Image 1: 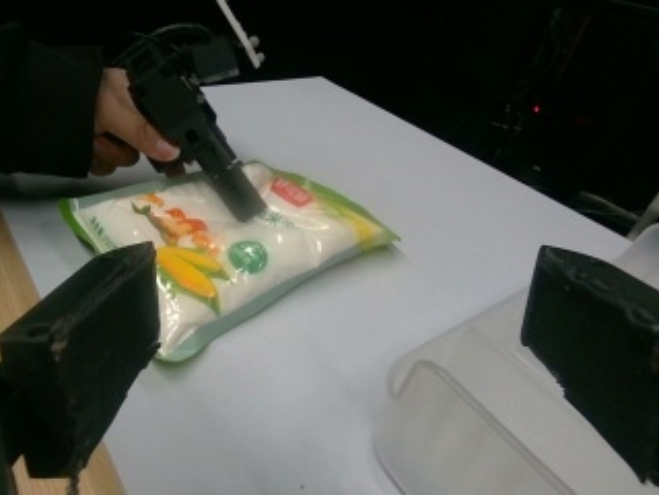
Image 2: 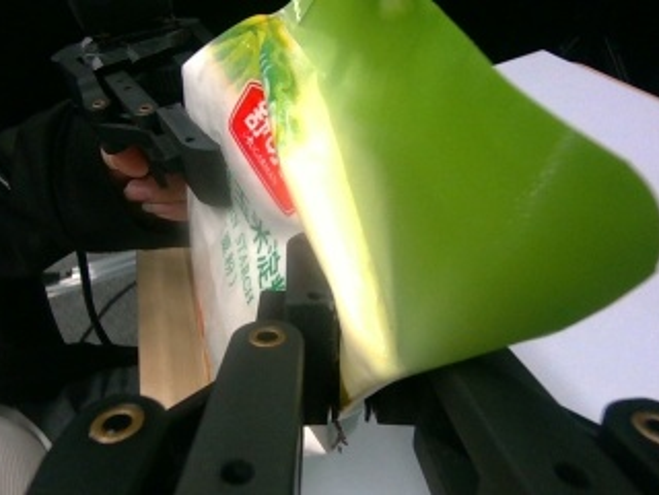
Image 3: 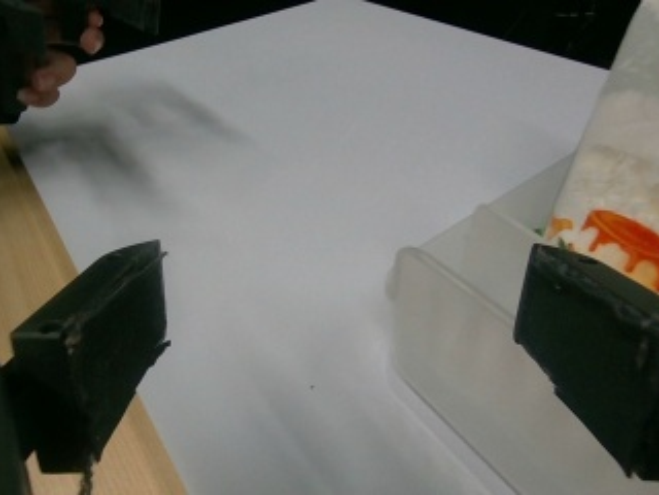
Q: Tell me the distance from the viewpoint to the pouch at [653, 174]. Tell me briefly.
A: I'd estimate 181 millimeters.
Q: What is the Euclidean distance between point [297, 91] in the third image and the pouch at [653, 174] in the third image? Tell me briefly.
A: Approximately 330 millimeters.
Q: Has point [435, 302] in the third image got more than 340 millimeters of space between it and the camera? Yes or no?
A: No
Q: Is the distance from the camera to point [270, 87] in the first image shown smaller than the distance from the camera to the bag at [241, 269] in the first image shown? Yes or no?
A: No
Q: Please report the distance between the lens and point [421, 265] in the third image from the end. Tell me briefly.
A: 371 millimeters, roughly.
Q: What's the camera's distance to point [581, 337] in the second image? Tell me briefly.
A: Point [581, 337] in the second image sits about 305 millimeters away.
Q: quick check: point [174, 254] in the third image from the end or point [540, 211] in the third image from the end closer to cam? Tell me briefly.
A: Point [174, 254] in the third image from the end is the nearer one.
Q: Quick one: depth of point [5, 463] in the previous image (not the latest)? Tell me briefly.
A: The depth is 287 millimeters.
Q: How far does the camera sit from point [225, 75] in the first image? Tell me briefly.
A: It's roughly 310 millimeters from the lens.
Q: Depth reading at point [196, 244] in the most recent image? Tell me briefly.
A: Close to 282 millimeters.
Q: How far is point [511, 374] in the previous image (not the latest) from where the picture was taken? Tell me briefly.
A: Depth: 68 millimeters.
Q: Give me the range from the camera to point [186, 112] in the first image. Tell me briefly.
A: About 289 millimeters from the camera.
